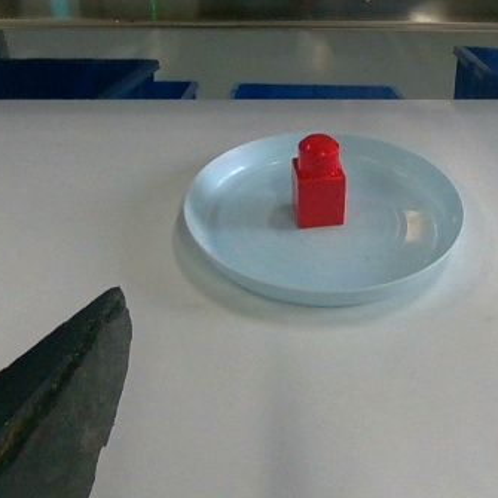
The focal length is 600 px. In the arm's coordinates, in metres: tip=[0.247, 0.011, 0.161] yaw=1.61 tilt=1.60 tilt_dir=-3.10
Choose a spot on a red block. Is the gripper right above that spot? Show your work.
Red block: pixel (320, 185)
Spot straight below the gripper: below the picture
Offset right in the picture ≈ -0.011 m
Offset up in the picture ≈ 0.257 m
Picture right, in the arm's axes = (cos(yaw), sin(yaw)) = (cos(1.61), sin(1.61)) = (-0.039, 0.999)
Picture up, in the arm's axes = (-sin(yaw), cos(yaw)) = (-0.999, -0.039)
Move = offset right * picture right + offset up * picture up = -0.011 * (-0.039, 0.999) + 0.257 * (-0.999, -0.039) = (-0.256, -0.021) m
New position = tip + move = (0.247, 0.011) + (-0.256, -0.021) = (-0.009, -0.010) m
Length of the move = sqrt((-0.256)^2 + (-0.021)^2) = 0.257 m
Lined up (within 0.02 m)? 0.257 >= 0.02, so no
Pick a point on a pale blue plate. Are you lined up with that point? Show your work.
Pale blue plate: pixel (402, 232)
Spot straight below the gripper: below the picture
Offset right in the picture ≈ 0.044 m
Offset up in the picture ≈ 0.255 m
Picture right, in the arm's axes = (cos(yaw), sin(yaw)) = (cos(1.61), sin(1.61)) = (-0.039, 0.999)
Picture up, in the arm's axes = (-sin(yaw), cos(yaw)) = (-0.999, -0.039)
Move = offset right * picture right + offset up * picture up = 0.044 * (-0.039, 0.999) + 0.255 * (-0.999, -0.039) = (-0.256, 0.034) m
New position = tip + move = (0.247, 0.011) + (-0.256, 0.034) = (-0.009, 0.045) m
Length of the move = sqrt((-0.256)^2 + 0.034^2) = 0.258 m
Lined up (within 0.02 m)? 0.258 >= 0.02, so no
